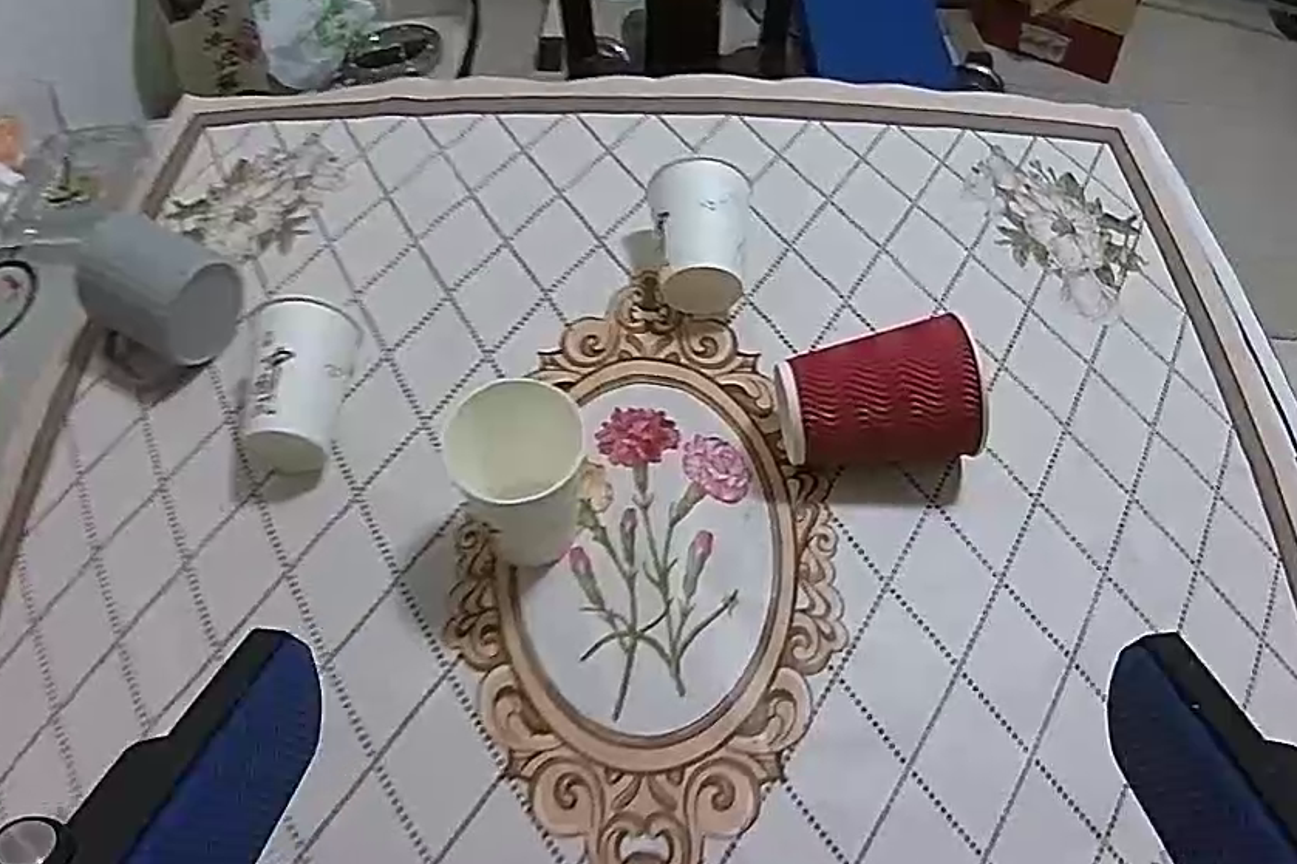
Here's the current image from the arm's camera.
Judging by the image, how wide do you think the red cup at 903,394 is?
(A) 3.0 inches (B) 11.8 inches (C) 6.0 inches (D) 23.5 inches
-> A
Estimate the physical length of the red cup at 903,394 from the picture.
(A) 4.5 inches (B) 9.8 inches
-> A
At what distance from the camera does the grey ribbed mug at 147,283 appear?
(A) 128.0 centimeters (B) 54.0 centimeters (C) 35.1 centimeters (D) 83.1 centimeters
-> B
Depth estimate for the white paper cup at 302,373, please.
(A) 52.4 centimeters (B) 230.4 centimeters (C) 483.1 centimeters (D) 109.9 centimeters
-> A
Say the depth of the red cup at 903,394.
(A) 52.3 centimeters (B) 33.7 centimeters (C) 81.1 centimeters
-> A
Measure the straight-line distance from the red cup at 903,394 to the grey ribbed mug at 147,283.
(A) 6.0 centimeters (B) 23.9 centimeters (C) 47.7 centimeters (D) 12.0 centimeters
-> C
